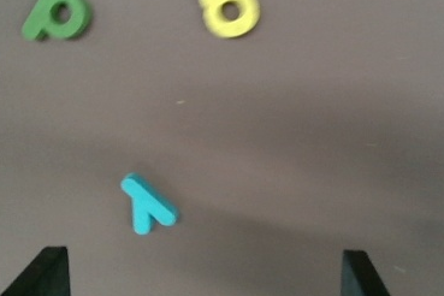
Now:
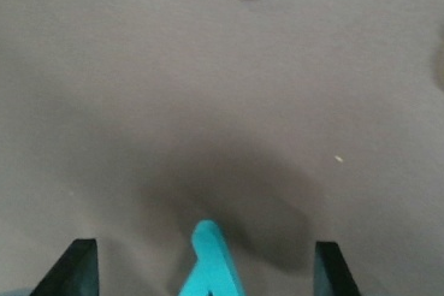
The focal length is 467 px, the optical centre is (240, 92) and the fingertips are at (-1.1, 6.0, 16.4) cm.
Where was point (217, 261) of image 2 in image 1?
[142, 193]
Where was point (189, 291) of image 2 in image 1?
[138, 219]
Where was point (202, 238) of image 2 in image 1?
[128, 185]
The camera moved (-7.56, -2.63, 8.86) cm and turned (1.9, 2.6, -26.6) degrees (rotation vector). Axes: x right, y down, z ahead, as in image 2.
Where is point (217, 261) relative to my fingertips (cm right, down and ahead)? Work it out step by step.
Match in image 1: (142, 193)
Lens distortion: small
With the camera's turn undone = (142, 193) rotated by (-1.9, -2.6, 26.6) degrees = (80, 149)
Parallax in x = 80 - 217 = -137 px
Pixels from centre = 80 - 240 = -160 px
Depth = (focal length · move right - pixels from centre · move ahead) / parallax = (467 · (-7.56) - (-160) · 8.86) / (-137) = (-3530.52 - (-1417.6)) / (-137) = -2112.92 / (-137) = 15.4 cm
Right of the camera = (x - centre x) · depth / focal length = (217 - 240) · 15.4 / 467 = -0.8 cm
Down from the camera = (y - centre y) · depth / focal length = (261 - 92) · 15.4 / 467 = 5.6 cm
From the fingertips = (right, down, depth) - fingertips = (-0.8, 5.6, 15.4) - (-1.1, 6.0, 16.4) = (0.3, -0.4, -1.0) cm
Between the fingers? yes
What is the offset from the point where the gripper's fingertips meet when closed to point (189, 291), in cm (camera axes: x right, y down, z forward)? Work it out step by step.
Match in image 1: (138, 219)
Lens distortion: small
With the camera's turn undone = (138, 219) rotated by (-1.9, -2.6, 26.6) degrees = (65, 172)
Parallax in x = 65 - 189 = -124 px
Pixels from centre = 65 - 240 = -175 px
Depth = (focal length · move right - pixels from centre · move ahead) / parallax = (467 · (-7.56) - (-175) · 8.86) / (-124) = (-3530.52 - (-1550.5)) / (-124) = -1980.02 / (-124) = 16.0 cm
Right of the camera = (x - centre x) · depth / focal length = (189 - 240) · 16.0 / 467 = -1.7 cm
Down from the camera = (y - centre y) · depth / focal length = (291 - 92) · 16.0 / 467 = 6.8 cm
From the fingertips = (right, down, depth) - fingertips = (-1.7, 6.8, 16.0) - (-1.1, 6.0, 16.4) = (-0.6, 0.8, -0.4) cm
Between the fingers? yes
